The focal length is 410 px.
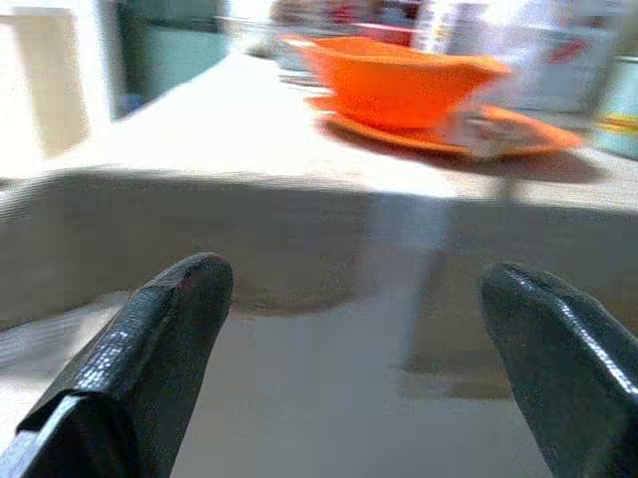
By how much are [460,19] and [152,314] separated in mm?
481

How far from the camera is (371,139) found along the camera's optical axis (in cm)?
32.0

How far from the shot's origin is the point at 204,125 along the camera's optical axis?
0.318m

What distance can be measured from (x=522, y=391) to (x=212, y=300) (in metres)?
0.068

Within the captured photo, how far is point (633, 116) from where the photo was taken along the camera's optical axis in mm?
345

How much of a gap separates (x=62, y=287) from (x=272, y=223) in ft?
0.443

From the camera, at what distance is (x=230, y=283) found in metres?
0.102

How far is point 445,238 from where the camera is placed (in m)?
0.247

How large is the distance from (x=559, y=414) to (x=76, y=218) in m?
0.240

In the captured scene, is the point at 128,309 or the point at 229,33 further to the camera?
the point at 229,33

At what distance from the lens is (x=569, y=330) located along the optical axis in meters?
0.069

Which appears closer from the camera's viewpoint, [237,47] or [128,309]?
[128,309]

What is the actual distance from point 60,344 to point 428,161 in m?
0.276

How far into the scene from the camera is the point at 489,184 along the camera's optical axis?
0.856 ft

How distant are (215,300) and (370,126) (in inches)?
11.29

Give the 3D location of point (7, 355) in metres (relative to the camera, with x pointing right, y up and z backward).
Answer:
(-0.185, -0.068, -0.237)

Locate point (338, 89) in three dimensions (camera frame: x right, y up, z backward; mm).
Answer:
(14, 121, -321)

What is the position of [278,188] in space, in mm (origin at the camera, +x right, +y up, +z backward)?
(-23, 29, -224)

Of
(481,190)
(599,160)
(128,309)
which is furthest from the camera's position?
(599,160)

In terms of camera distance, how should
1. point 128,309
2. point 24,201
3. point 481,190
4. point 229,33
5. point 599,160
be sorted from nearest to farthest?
point 128,309, point 24,201, point 481,190, point 599,160, point 229,33

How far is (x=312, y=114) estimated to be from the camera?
0.386m

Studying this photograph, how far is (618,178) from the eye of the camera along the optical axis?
0.307 meters

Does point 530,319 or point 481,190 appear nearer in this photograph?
point 530,319
